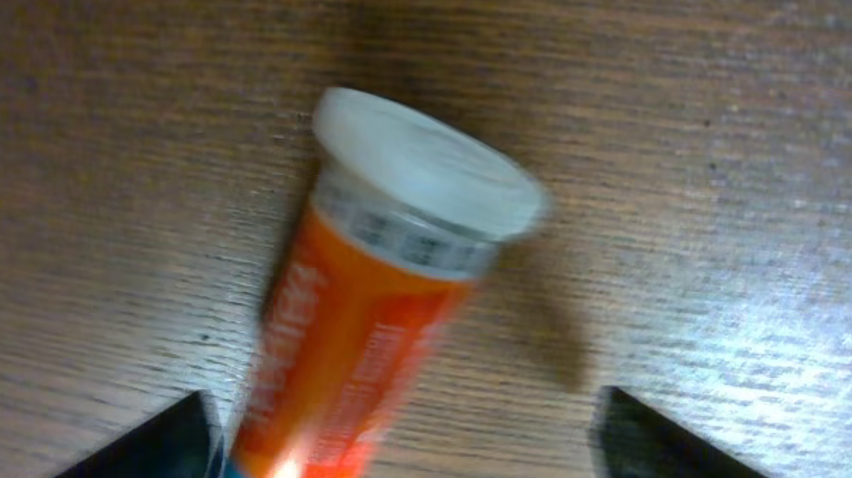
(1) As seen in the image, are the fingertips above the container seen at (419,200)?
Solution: No.
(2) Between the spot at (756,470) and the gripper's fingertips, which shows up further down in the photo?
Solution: In the photo, the spot at (756,470) appears further down.
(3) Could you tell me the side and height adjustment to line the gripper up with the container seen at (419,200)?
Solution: I'd say 0.1 in to the right and 1.9 in up.
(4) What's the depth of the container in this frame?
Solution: The camera is 2.7 in from the container.
